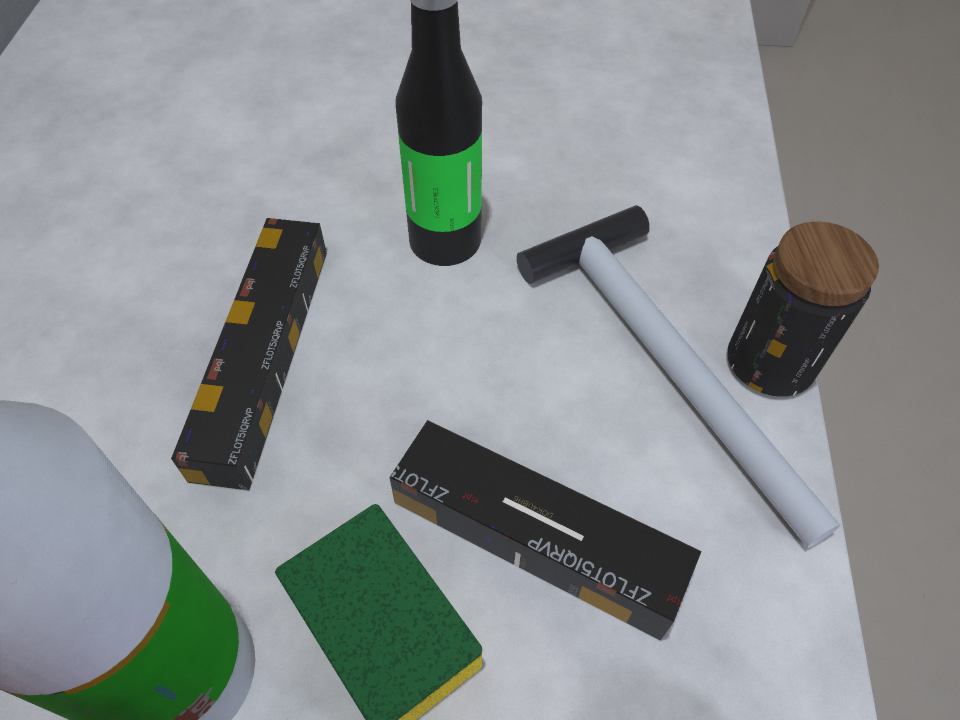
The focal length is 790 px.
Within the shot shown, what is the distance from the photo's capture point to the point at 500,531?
470 millimetres

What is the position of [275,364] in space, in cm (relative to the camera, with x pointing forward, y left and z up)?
(55.1, 14.3, -0.3)

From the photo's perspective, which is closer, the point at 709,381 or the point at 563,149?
the point at 709,381

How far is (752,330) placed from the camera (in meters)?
0.54

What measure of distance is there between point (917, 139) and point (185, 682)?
2.18m

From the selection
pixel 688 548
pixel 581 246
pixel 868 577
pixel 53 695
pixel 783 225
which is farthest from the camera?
pixel 868 577

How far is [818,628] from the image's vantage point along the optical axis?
18.84 inches

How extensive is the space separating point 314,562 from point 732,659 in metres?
0.25

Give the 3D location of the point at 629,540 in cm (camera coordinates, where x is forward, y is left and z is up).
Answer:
(46.7, -8.9, -10.7)

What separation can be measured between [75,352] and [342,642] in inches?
12.57

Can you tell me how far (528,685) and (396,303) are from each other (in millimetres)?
298

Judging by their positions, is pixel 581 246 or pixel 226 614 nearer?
pixel 226 614

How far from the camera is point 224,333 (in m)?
0.56

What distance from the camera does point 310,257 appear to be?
0.60m

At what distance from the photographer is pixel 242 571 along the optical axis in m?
0.50

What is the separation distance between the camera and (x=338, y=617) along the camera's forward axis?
17.44 inches

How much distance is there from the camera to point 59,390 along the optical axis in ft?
1.88
